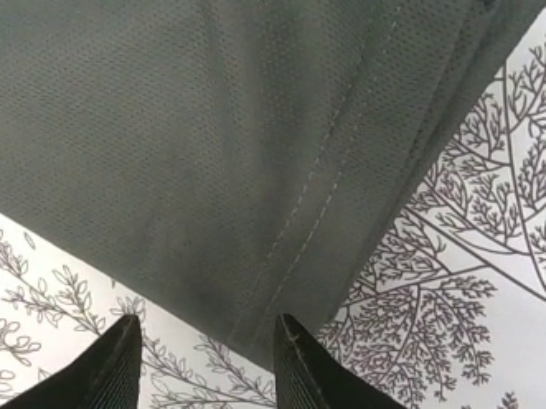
**Is my end effector aligned on the grey cloth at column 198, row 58 inside 0.9 in?**
No

**If the hand keeps moving straight where it points, how far until the fingertips are level with the grey cloth?**
Close to 2.1 in.

